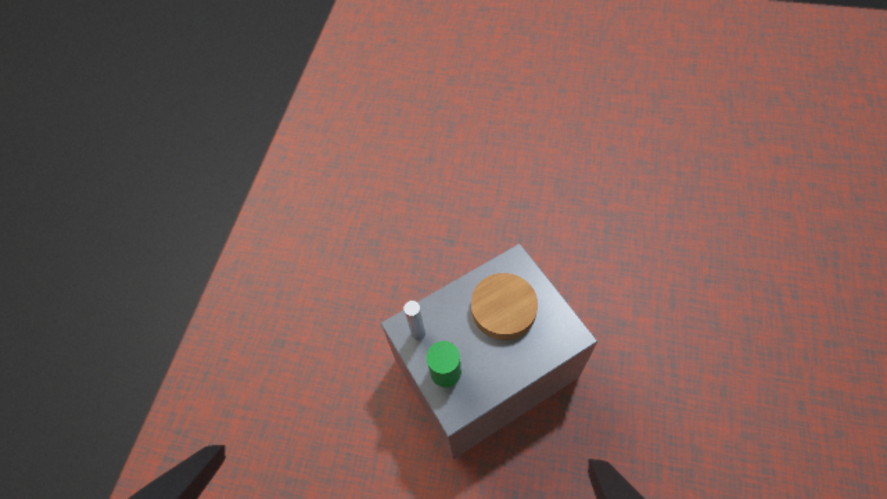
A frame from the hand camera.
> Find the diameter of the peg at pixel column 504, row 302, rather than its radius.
approx. 3.3 cm
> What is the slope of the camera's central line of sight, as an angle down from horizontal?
approx. 61 degrees
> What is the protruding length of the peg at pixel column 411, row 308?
approx. 3.2 cm
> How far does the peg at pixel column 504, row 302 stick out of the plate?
approx. 0.8 cm
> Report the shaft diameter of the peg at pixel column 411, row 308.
approx. 0.7 cm
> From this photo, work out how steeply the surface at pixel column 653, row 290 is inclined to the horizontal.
approx. 0 degrees
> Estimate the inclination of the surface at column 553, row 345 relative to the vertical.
approx. 90 degrees
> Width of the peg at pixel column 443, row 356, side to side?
approx. 1.5 cm
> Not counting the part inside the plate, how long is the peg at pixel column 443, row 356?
approx. 2.2 cm
